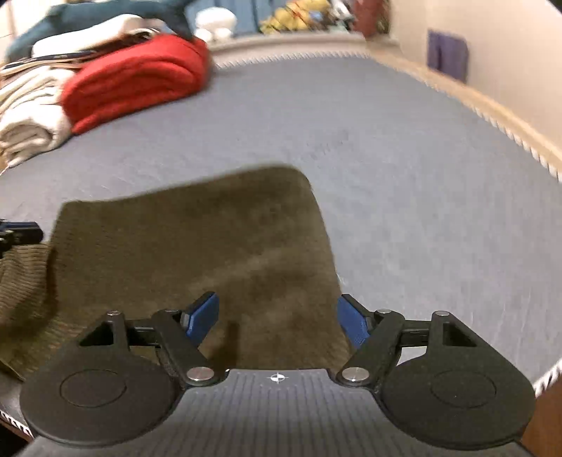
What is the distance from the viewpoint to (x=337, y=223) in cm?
29.5

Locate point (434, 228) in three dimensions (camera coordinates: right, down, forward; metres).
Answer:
(0.181, -0.011, 0.275)

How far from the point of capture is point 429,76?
2.401 feet

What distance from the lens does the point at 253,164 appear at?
0.407 metres

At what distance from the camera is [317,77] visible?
0.800m

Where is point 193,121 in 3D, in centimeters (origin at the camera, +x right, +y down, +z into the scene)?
(-22.9, -29.7, 59.8)

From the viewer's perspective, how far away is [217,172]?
40.1 cm

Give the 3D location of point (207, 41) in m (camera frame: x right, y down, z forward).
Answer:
(-0.390, -1.019, 1.043)

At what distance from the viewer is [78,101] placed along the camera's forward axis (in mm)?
661

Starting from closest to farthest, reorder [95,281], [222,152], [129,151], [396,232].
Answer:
[95,281] < [396,232] < [222,152] < [129,151]

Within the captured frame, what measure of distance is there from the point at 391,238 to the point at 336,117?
0.358 meters

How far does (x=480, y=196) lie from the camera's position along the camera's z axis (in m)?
0.306

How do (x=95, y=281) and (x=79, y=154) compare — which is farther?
(x=79, y=154)

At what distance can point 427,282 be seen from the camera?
22.8cm

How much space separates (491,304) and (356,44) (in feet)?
4.733

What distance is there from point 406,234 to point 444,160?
0.714 feet

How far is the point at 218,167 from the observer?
41.3cm

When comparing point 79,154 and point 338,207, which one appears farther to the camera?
point 79,154

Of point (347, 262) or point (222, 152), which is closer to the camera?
point (347, 262)

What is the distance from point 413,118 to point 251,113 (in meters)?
0.382

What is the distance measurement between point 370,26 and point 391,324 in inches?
59.96

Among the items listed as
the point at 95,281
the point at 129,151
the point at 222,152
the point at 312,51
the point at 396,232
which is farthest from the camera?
the point at 312,51

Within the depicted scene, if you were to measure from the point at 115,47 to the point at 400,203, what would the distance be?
43.18 inches
